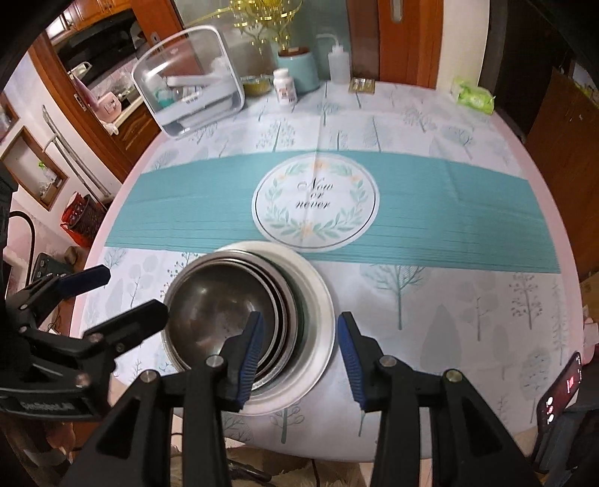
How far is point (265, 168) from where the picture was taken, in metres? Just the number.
0.402
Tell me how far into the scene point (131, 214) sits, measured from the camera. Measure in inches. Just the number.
16.9
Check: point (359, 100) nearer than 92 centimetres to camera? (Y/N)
Y.
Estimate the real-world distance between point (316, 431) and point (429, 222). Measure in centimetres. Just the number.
32.5
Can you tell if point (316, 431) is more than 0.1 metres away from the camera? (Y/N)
Y.
